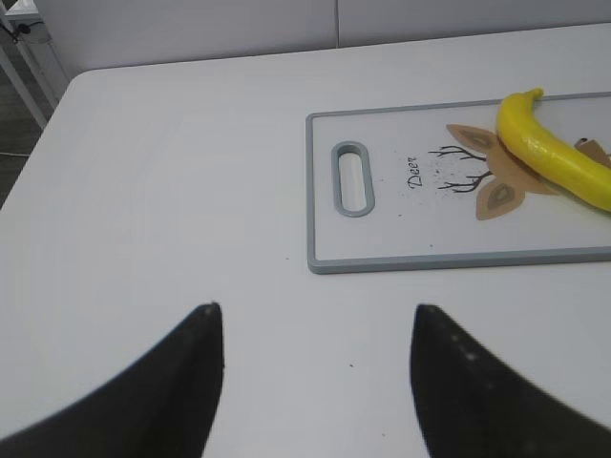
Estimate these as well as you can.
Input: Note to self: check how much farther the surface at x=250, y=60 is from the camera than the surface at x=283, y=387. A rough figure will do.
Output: 13 inches
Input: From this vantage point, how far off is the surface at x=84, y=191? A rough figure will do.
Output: 20 inches
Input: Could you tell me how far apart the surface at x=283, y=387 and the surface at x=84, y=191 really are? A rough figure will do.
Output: 12 inches
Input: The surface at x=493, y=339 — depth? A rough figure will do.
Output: 14 inches
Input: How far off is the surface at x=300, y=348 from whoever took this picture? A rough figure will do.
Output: 15 inches
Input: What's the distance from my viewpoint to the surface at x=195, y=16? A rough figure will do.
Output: 25 inches
